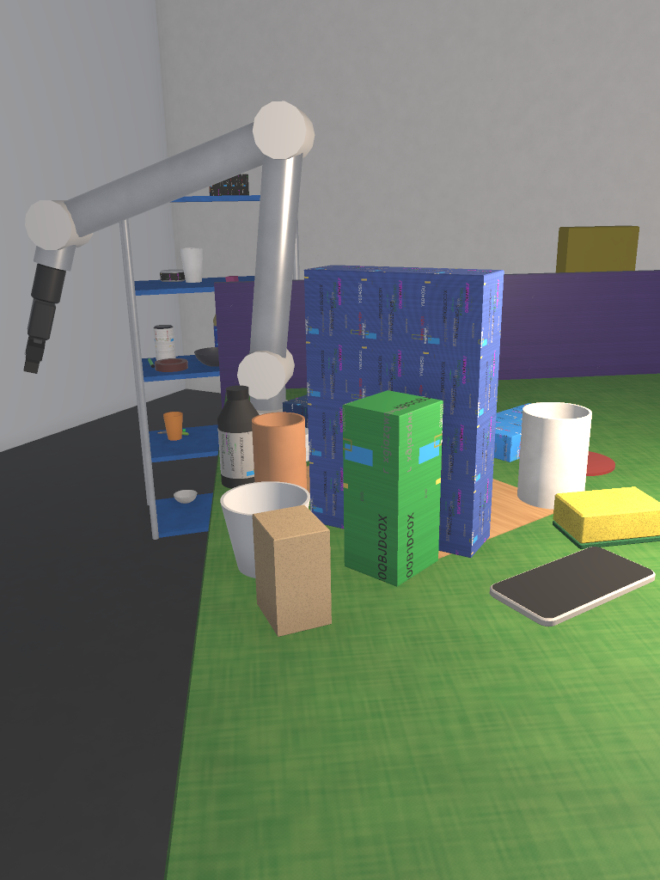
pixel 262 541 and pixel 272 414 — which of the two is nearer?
pixel 262 541

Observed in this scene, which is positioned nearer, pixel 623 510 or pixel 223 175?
pixel 623 510

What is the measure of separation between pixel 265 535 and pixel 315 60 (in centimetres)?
348.2

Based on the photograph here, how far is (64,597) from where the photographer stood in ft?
6.965

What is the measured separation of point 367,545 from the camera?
0.739m

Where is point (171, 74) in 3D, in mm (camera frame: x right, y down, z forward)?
(-849, -1959, 3956)

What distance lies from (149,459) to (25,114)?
6.275ft

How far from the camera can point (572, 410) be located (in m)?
0.929

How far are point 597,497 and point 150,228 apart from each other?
12.122 feet

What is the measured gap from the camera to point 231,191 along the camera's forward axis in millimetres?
2395

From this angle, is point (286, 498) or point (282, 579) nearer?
point (282, 579)

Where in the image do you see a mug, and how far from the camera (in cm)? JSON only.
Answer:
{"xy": [279, 448], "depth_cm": 89.2}

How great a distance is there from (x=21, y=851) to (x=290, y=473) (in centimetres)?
91.9

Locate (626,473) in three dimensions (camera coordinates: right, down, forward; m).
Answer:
(0.406, 0.047, 1.014)

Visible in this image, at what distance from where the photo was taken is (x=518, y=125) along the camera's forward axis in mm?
3199

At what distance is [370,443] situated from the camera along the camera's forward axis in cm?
70.3

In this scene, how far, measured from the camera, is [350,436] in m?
0.719

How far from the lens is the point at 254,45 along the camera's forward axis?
3.682 meters
